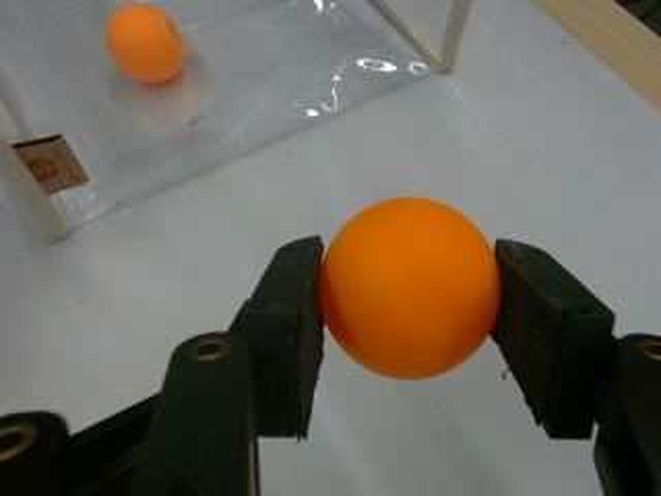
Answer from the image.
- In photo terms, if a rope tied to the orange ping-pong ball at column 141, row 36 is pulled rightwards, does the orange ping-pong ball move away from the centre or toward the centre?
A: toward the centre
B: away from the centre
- A
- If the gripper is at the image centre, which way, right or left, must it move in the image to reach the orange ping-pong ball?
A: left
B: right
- A
